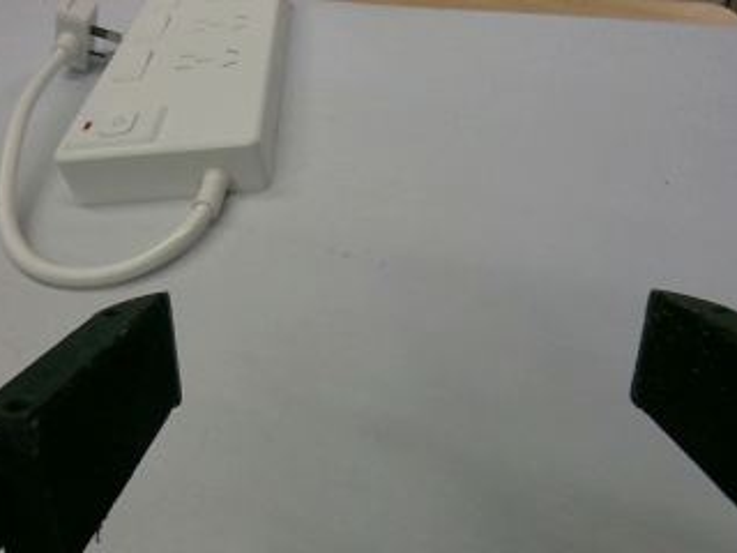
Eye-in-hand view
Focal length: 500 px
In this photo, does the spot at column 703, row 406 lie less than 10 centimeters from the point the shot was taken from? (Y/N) Y
